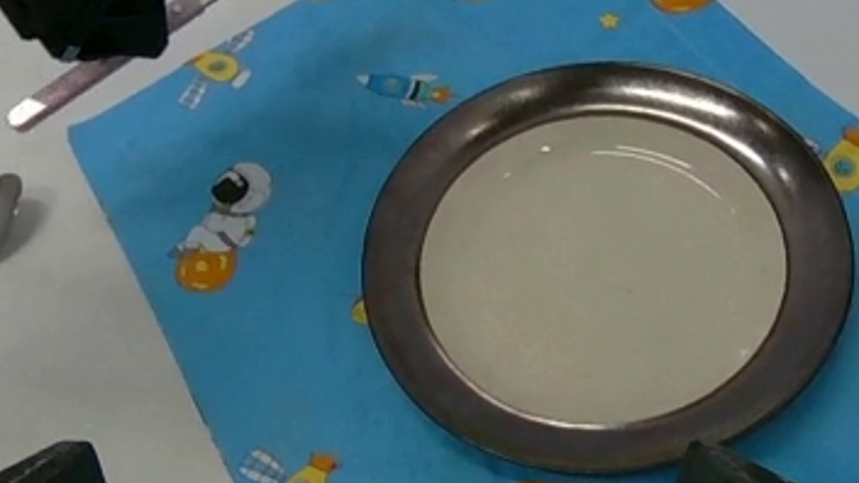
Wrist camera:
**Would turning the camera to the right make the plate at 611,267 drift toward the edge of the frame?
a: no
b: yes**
a

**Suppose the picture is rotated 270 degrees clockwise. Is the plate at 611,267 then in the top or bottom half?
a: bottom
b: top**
b

